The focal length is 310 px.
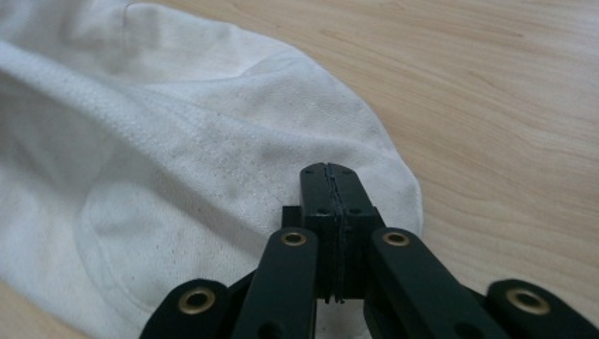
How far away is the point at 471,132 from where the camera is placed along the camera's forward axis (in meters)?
0.185

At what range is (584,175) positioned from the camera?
16.4 cm

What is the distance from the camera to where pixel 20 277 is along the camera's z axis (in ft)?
0.474

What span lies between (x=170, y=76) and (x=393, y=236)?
0.214 m

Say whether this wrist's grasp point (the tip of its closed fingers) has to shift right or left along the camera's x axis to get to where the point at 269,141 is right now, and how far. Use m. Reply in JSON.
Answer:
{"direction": "left", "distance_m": 0.025}

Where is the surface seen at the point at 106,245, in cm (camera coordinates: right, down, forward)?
(-9.5, 3.8, 15.1)

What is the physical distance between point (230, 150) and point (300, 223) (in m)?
0.078

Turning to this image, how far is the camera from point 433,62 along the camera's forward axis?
21.9cm

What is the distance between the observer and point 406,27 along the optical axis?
0.243 m

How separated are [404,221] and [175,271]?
10.7 centimetres

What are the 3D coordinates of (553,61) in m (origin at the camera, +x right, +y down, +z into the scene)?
(0.177, -0.075, 0.213)

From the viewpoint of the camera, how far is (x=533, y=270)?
0.461 ft

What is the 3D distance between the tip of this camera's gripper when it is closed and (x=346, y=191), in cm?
1.9

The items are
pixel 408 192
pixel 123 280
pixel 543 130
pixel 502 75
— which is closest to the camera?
pixel 123 280

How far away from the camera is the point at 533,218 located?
15.4 centimetres

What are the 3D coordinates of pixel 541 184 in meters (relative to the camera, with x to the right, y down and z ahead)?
(0.130, 0.008, 0.163)

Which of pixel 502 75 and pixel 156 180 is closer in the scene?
pixel 156 180

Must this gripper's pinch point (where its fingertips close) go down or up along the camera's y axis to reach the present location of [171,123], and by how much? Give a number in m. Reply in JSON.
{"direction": "up", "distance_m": 0.029}

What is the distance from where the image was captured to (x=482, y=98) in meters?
0.199

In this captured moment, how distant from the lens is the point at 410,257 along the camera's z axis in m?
0.065

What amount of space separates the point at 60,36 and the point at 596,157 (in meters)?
0.379

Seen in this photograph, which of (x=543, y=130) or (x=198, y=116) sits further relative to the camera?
(x=543, y=130)

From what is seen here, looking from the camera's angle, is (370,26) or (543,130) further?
(370,26)

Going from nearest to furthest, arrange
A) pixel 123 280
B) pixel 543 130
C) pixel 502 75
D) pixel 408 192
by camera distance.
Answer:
pixel 123 280
pixel 408 192
pixel 543 130
pixel 502 75

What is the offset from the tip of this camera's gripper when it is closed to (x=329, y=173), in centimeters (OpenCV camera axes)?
(0.3, -0.5, 0.5)

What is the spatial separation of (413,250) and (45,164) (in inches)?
8.16
